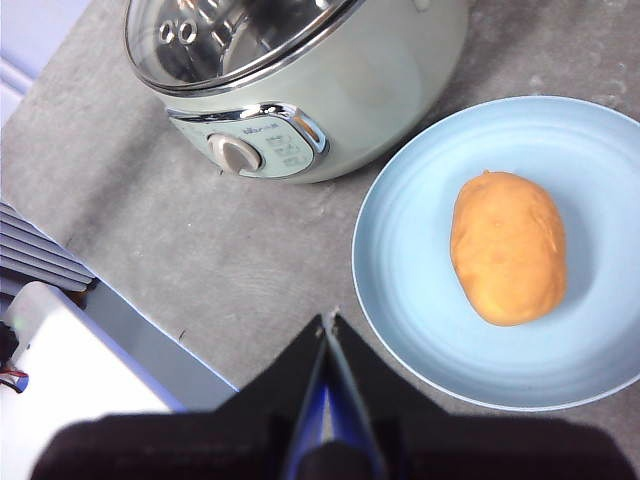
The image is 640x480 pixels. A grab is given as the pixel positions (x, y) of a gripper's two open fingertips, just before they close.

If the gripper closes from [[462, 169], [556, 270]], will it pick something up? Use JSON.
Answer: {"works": false, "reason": "finger_hits_object"}

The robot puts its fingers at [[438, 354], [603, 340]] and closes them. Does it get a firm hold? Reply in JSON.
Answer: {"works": false, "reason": "slips"}

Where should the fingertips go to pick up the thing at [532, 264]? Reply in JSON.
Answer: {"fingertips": [[437, 253], [588, 246]]}

